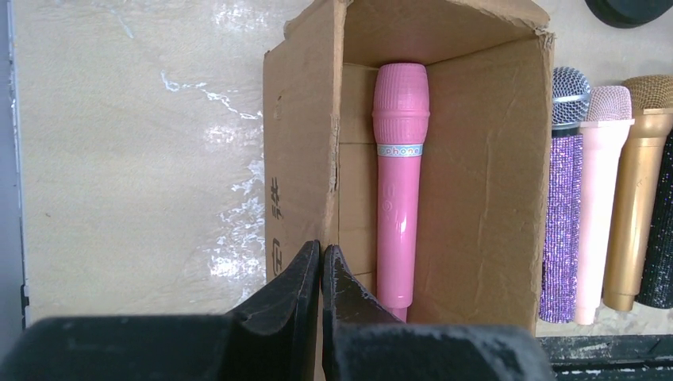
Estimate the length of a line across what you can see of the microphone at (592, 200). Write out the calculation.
Physical size ≈ 18.3 cm
Edges: (577, 279), (614, 86)
Size in the image = √((614 − 577)² + (279 − 86)²) = 197 px
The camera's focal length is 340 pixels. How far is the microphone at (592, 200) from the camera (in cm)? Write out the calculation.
Depth = focal length × physical size / size in the image = 340 × 18.3 / 197 = 31.6 cm
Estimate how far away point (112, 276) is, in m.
0.288
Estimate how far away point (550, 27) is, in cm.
31.9
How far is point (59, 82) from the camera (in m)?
0.261
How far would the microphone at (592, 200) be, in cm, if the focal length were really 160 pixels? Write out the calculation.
Depth = focal length × physical size / size in the image = 160 × 18.3 / 197 = 14.9 cm
